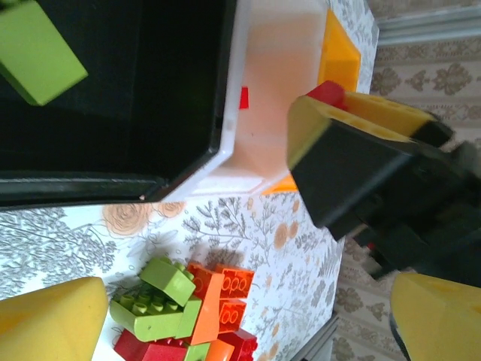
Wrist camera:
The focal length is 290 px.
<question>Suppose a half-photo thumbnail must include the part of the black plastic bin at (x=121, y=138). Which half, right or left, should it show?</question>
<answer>Left.</answer>
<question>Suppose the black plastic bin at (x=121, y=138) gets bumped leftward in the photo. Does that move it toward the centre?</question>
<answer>No.</answer>
